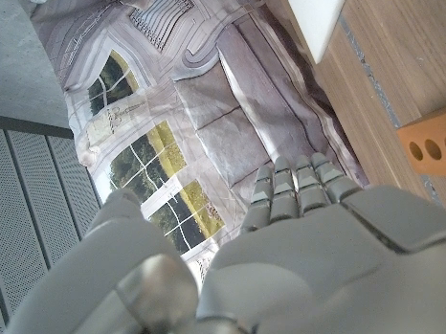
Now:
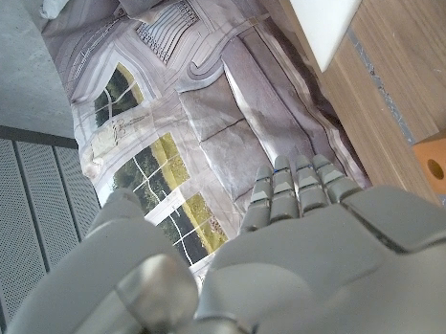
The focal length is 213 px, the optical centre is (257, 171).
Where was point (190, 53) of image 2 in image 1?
[185, 40]
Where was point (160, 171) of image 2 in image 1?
[157, 159]
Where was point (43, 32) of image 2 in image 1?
[32, 16]
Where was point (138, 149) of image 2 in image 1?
[134, 137]
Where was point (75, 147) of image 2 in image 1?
[70, 137]
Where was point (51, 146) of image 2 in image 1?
[44, 136]
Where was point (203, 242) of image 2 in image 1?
[200, 227]
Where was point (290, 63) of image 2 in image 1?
[285, 51]
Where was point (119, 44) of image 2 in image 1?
[112, 30]
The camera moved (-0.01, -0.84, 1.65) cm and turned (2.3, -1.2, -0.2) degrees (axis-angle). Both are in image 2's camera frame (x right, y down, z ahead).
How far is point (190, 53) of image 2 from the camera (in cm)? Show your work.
Same point in image 1: (185, 40)
Lens distortion: small, but non-square pixels can throw off triangulation
Depth ≈ 66.7 cm
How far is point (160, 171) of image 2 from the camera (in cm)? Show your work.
Same point in image 1: (157, 159)
Lens distortion: small
Corrected for the turn = (157, 159) rotated by (-2.3, 1.2, 0.2) degrees = (163, 167)
Disparity in y = 167 - 171 = -4 px, too small to triangulate
Depth ≈ 61.1 cm
